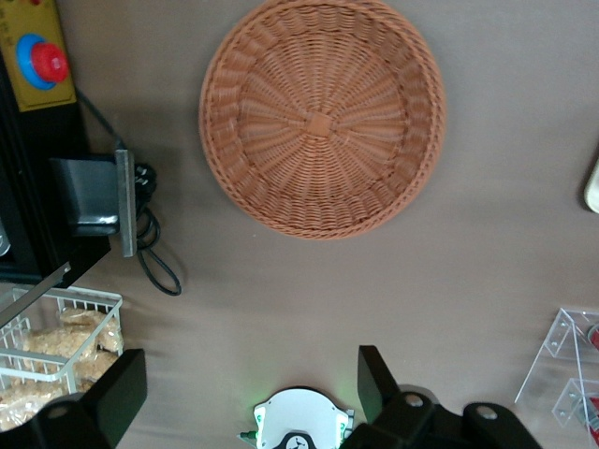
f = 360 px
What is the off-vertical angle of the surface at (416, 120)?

34°.

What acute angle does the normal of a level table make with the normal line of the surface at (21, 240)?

5°.

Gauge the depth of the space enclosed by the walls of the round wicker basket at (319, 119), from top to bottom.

4.5 cm.

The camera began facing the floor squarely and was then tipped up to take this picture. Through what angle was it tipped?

26°.

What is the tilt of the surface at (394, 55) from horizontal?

55°.

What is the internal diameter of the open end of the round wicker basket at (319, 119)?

27.6 cm.

